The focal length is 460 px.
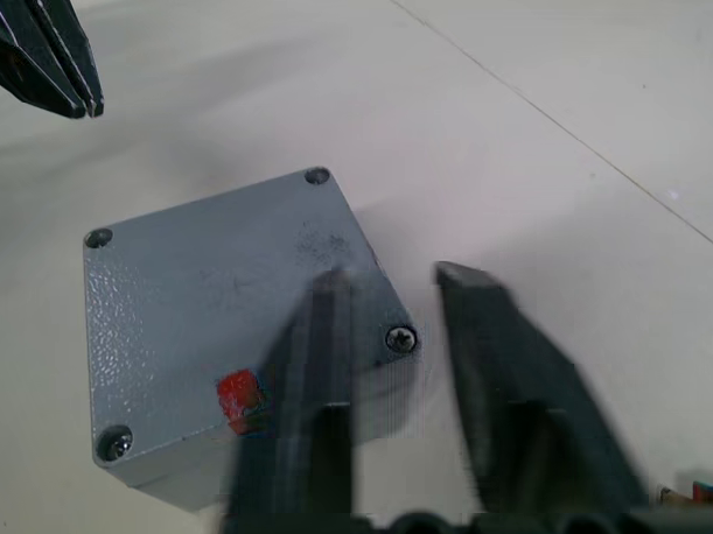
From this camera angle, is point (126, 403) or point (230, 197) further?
point (230, 197)

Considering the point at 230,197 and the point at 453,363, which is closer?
the point at 453,363

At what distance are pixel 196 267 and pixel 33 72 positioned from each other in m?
0.059

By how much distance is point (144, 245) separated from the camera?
13.1 centimetres

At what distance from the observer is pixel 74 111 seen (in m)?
0.110

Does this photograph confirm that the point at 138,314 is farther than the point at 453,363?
Yes

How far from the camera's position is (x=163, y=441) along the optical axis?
0.325 feet

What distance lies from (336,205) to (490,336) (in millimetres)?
85

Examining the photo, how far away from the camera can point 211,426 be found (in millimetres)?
101

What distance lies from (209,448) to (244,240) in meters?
0.059

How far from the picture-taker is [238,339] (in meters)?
0.113

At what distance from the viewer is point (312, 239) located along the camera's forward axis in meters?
0.138

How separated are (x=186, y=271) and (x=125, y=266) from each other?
17 mm

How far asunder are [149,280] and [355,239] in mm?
59

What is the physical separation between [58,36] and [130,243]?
54mm

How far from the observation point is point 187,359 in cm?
11.1

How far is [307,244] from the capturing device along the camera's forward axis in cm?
13.7

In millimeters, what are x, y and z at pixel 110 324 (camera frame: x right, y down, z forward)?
(-64, 15, 117)

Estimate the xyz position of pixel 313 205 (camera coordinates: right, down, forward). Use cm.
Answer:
(-1.4, -2.0, 14.6)

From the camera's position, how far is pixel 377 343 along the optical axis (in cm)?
11.0

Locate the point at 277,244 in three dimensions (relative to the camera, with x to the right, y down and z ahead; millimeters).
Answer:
(-24, -7, 137)
